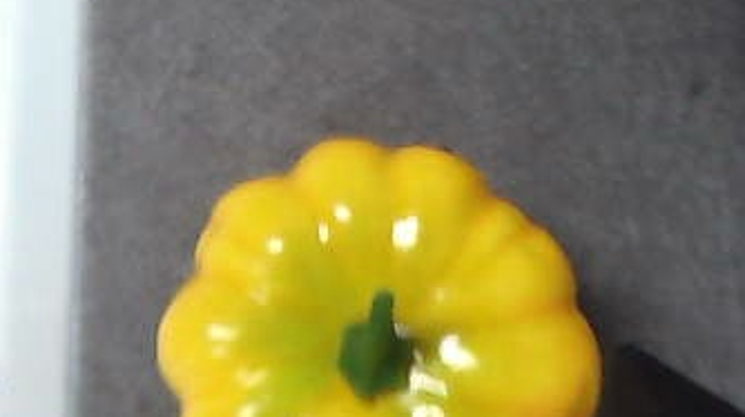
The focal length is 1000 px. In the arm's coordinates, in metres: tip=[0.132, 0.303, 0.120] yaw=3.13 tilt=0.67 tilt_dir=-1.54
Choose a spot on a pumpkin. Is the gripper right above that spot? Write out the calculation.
Pumpkin: at (378, 357)
Spot straight below the gripper: (313, 400)
Error right in the picture ≈ 0.011 m
Error up in the picture ≈ 0.007 m
Picture right, in the arm's axes = (cos(yaw), sin(yaw)) = (cos(3.13), sin(3.13)) = (-1.000, 0.012)
Picture up, in the arm's axes = (-sin(yaw), cos(yaw)) = (-0.012, -1.000)
Move = error right × picture right + error up × picture up = 0.011 × (-1.000, 0.012) + 0.007 × (-0.012, -1.000) = (-0.011, -0.007) m
Goal = tip + move = (0.132, 0.303) + (-0.011, -0.007) = (0.121, 0.296) m
Length of the move = √((-0.011)² + (-0.007)²) = 0.013 m
Lined up (within 0.02 m)? 0.013 < 0.02, so yes
